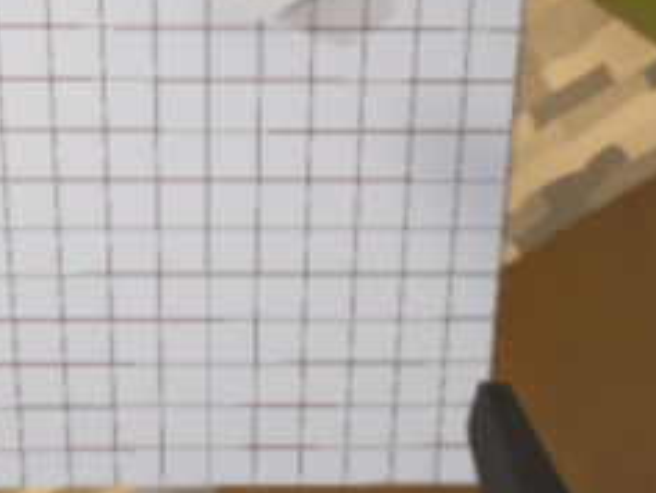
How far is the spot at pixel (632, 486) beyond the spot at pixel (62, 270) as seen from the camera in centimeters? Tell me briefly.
Looks like 88.9 cm.
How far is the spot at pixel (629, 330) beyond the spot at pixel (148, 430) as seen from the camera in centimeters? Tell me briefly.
Looks like 77.6 cm.
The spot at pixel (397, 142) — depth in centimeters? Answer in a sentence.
It's 31.4 cm away.
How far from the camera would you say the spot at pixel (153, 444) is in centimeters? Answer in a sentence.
I'd say 34.6 cm.
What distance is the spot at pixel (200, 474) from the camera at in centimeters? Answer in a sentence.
The camera is 35.4 cm from the spot at pixel (200, 474).
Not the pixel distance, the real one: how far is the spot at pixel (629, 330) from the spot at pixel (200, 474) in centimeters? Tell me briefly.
roughly 88.2 cm
